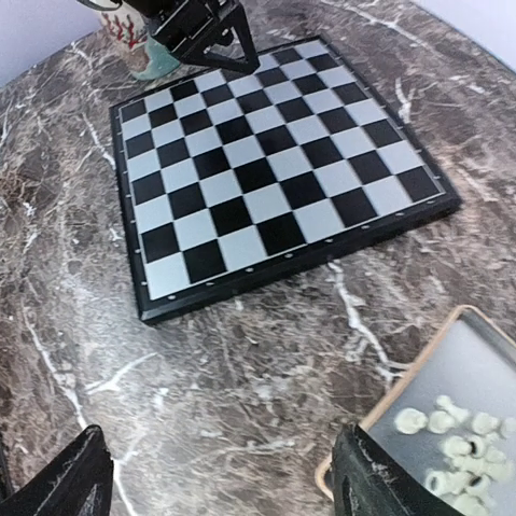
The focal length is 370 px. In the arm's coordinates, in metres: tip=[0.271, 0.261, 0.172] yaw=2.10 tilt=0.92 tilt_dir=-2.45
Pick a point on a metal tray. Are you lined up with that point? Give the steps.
Metal tray: at (473, 365)
Going straight down, the gripper lands at: (272, 435)
Error right in the image ≈ 0.153 m
Error up in the image ≈ 0.031 m
Image right, in the arm's axes = (cos(yaw), sin(yaw)) = (cos(2.10), sin(2.10)) = (-0.505, 0.863)
Image up, in the arm's axes = (-sin(yaw), cos(yaw)) = (-0.863, -0.505)
Move = error right * image right + error up * image up = 0.153 * (-0.505, 0.863) + 0.031 * (-0.863, -0.505) = (-0.104, 0.116) m
Goal = tip + move = (0.271, 0.261) + (-0.104, 0.116) = (0.167, 0.377) m
Length of the move = sqrt((-0.104)^2 + 0.116^2) = 0.156 m
Lined up (within 0.02 m)? 0.156 >= 0.02, so no
